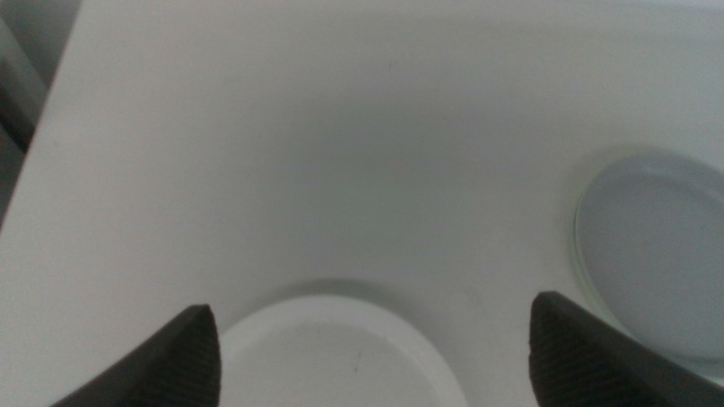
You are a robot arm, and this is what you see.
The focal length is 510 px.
**Compute the distance along the gripper's forward axis from the finger tips to the white bowl near (338, 362). Answer in a sentence.**
It's 187 millimeters.

**Up or down in the image to point at the white bowl near (338, 362)? Tell me briefly.**
Down, in the image.

**Looking at the image, is the white bowl near (338, 362) situated on the gripper's left or right? Tell me briefly.**
Left, I think.

